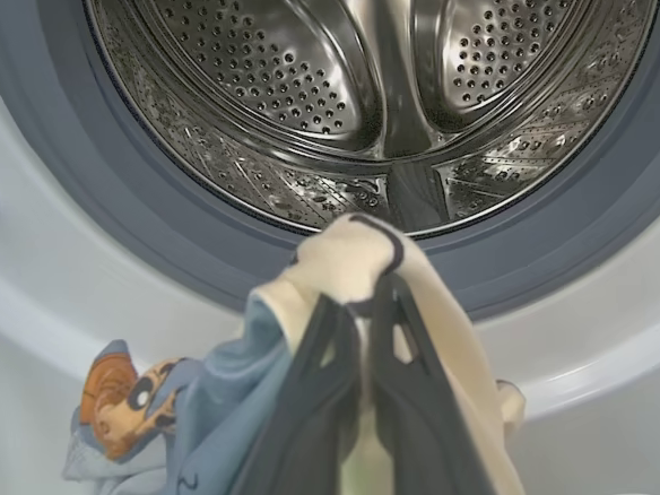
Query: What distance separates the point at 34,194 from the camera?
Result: 25.5 cm
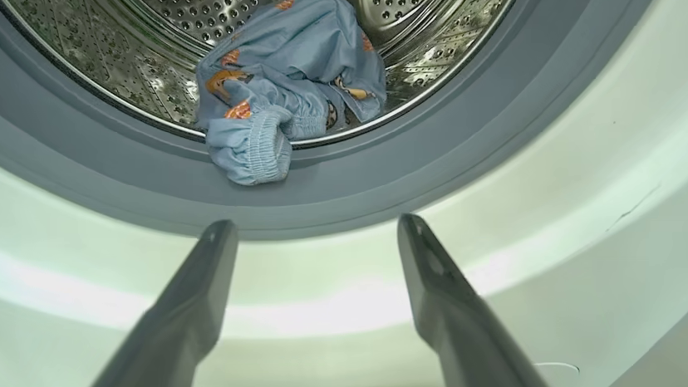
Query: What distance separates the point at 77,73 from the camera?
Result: 22.8 cm
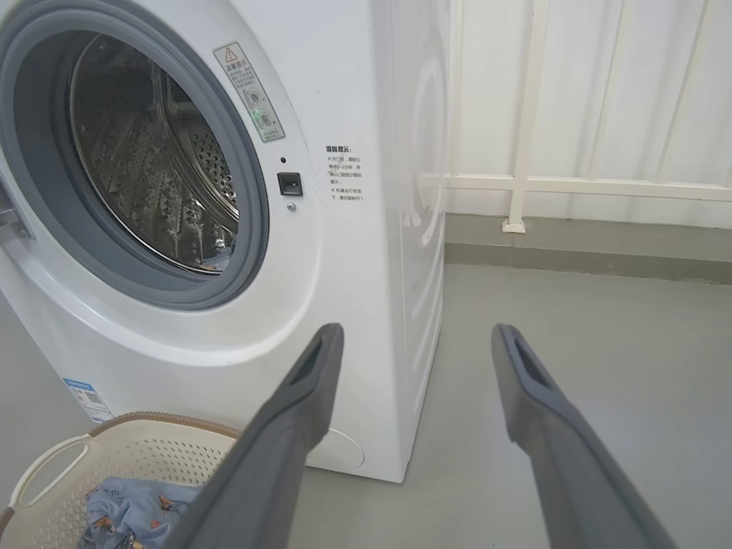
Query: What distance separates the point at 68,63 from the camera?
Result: 43.2 cm
